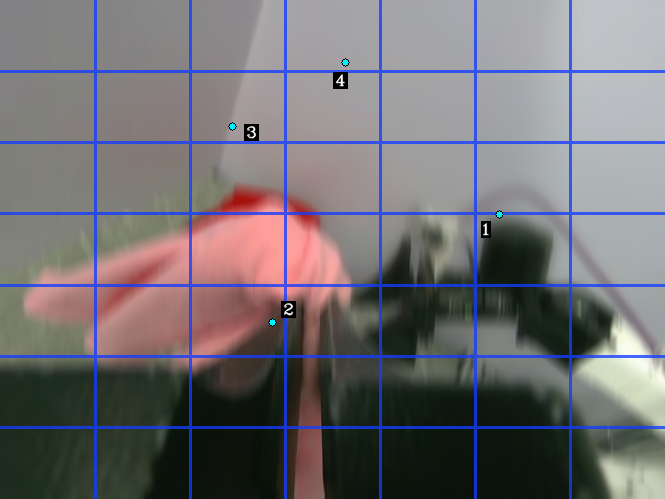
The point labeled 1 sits 70.8 centimetres from the camera.
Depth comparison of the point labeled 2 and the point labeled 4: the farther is the point labeled 4.
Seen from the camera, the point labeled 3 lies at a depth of 89.6 centimetres.
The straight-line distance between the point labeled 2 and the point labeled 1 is 67.9 centimetres.
